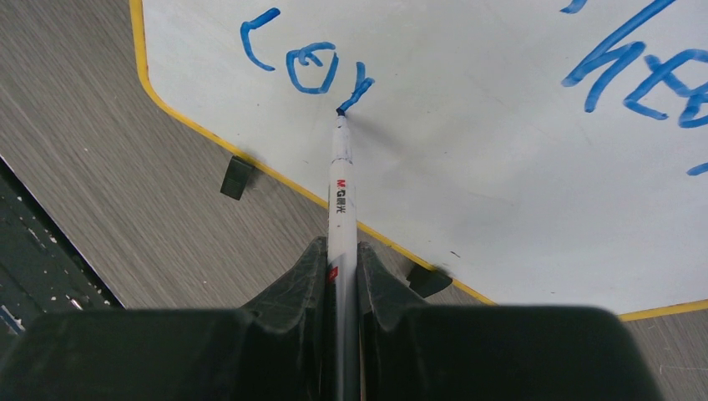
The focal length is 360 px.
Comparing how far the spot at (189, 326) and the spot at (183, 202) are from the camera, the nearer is the spot at (189, 326).
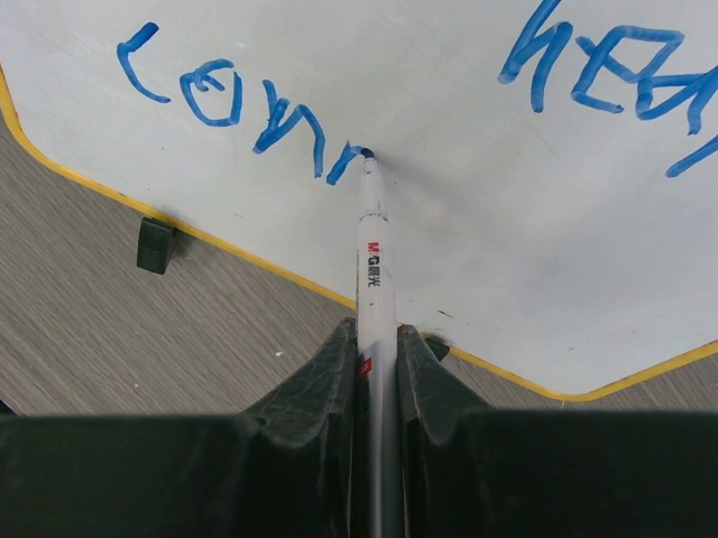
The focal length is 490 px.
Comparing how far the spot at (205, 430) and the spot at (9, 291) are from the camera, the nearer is the spot at (205, 430).
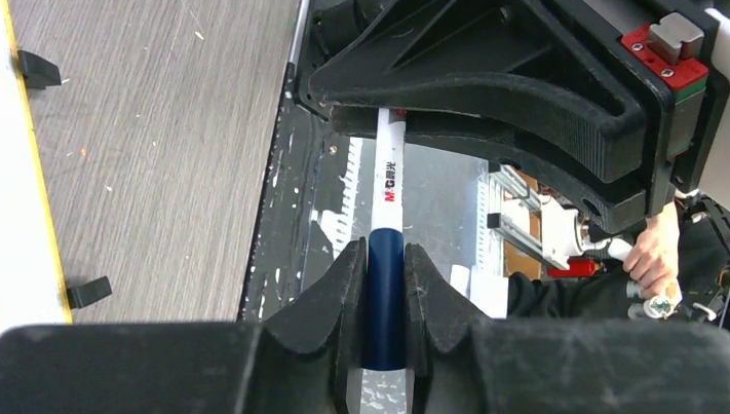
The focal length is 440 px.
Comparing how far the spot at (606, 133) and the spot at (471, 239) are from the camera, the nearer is the spot at (606, 133).
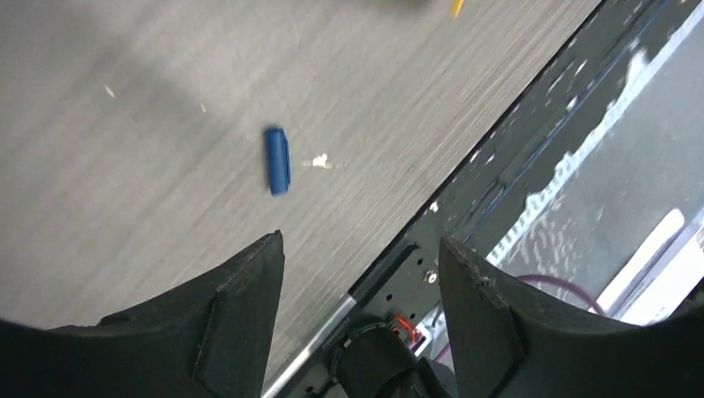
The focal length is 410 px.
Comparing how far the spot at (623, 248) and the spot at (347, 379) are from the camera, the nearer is the spot at (347, 379).
